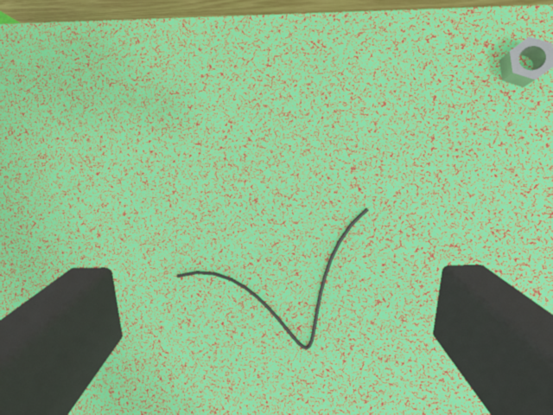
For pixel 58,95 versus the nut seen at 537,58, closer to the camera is the nut seen at 537,58.
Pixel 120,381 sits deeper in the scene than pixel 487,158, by 6.9 cm.
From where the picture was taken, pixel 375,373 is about 35.9 cm away.
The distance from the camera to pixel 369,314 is 36.0 cm.
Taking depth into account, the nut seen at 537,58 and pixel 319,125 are 23.1 cm apart.
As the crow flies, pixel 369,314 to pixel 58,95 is 49.1 cm.
